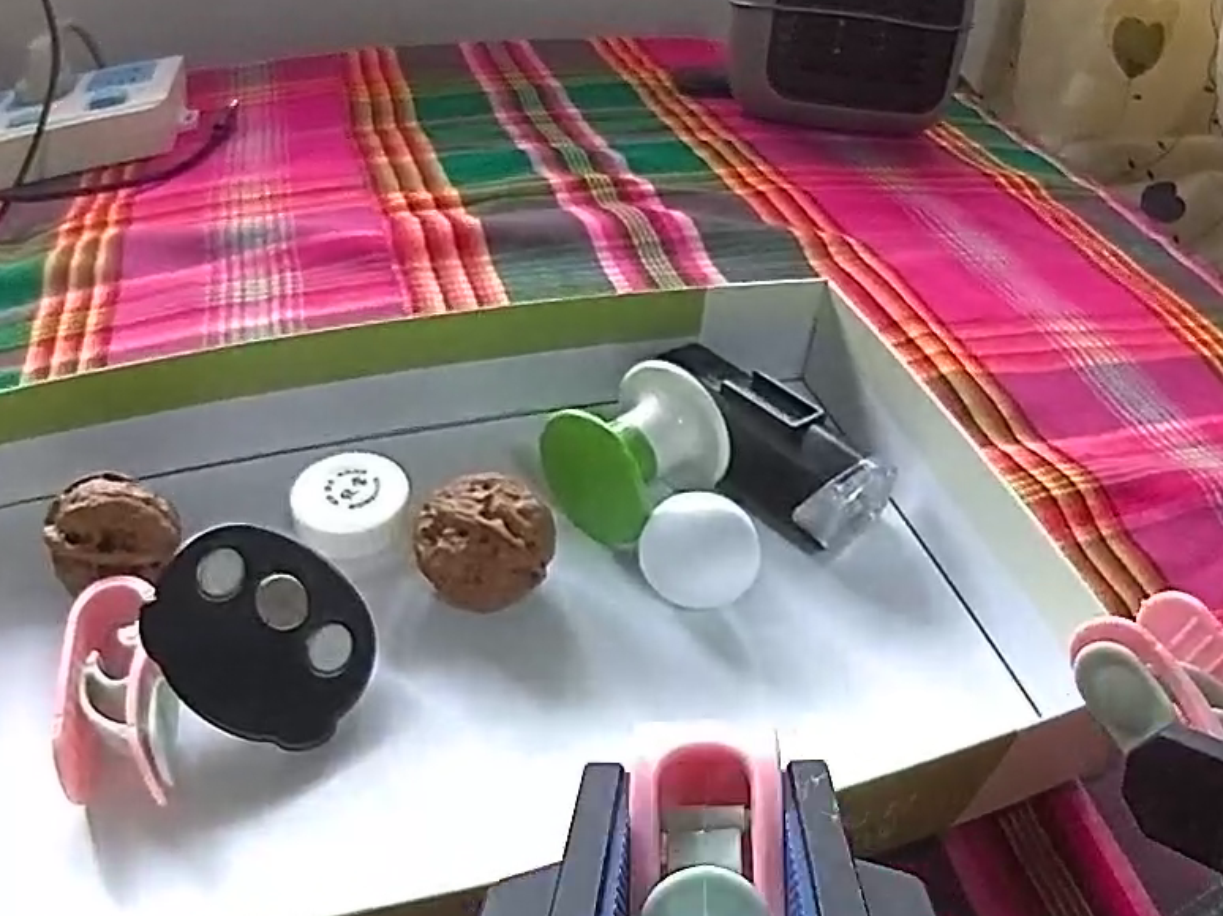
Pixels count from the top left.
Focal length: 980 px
> If one person said the white ball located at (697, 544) is left of the white cap located at (346, 501) and another said the white cap located at (346, 501) is left of the white ball, which claim would be wrong, the first claim or the second claim?
the first claim
> Suppose this picture is shown in an ordinary, unmirrored preview. Does the white ball appear on the left or right side of the white cap located at (346, 501)?
right
